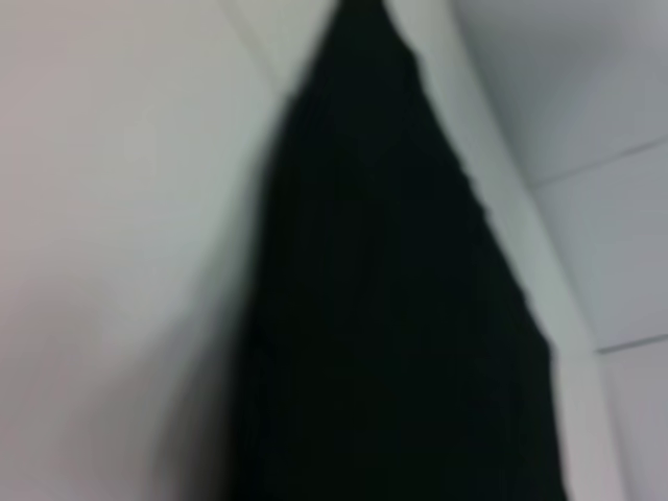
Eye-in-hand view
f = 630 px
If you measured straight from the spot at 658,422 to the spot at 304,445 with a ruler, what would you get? Approximately 96.7cm.
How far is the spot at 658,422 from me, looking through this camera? The depth is 102.8cm.
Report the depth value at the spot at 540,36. Its depth is about 88.4cm.
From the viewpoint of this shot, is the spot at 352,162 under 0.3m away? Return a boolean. false
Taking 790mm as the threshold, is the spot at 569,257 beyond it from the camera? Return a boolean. true
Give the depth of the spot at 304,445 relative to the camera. Looks like 24.9cm.
